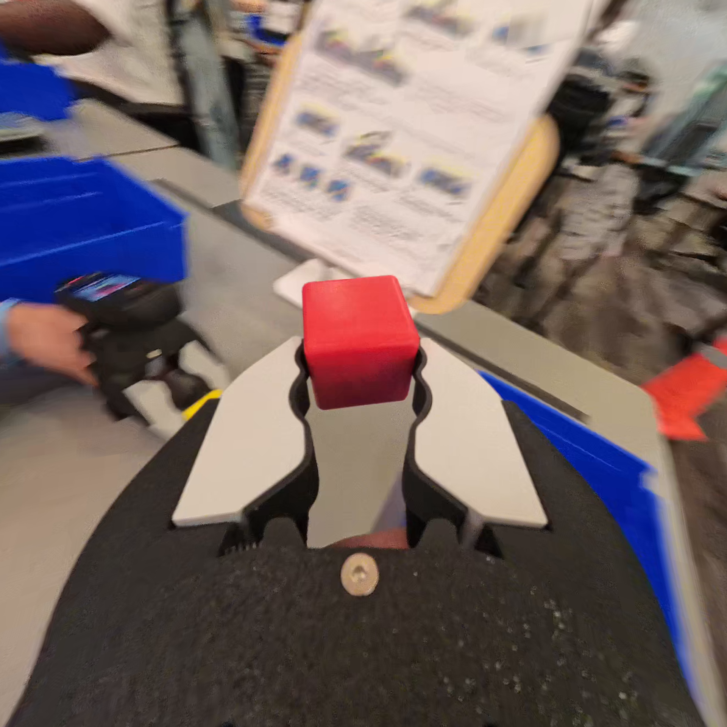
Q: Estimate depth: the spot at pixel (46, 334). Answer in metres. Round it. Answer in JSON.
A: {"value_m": 0.28}
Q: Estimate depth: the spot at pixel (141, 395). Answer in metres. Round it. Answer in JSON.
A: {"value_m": 0.28}
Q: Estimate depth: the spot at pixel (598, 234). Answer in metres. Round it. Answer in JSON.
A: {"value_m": 1.88}
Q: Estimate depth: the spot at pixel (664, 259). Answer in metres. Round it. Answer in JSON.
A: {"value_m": 3.52}
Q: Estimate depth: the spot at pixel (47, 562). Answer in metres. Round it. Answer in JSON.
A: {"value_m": 0.24}
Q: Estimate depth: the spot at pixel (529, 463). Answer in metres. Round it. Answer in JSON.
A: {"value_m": 0.07}
